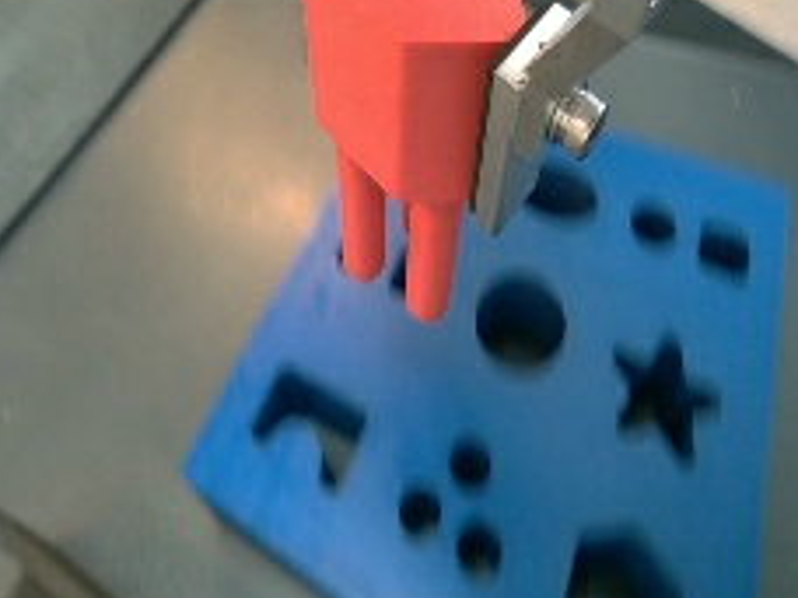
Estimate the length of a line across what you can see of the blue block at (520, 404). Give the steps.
Real size ~ 24.0 cm
Endpoints: (233, 379), (766, 426)
Apparent size = sqrt((766 - 233)**2 + (426 - 379)**2) = 535 px
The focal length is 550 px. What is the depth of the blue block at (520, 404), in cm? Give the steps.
Depth = focal length * real size / apparent size = 550 * 24.0 / 535 = 24.7 cm
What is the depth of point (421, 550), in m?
0.222
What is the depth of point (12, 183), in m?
0.418
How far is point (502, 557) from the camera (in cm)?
21.8
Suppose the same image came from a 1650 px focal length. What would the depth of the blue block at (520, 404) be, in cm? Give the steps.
Depth = focal length * real size / apparent size = 1650 * 24.0 / 535 = 74.0 cm
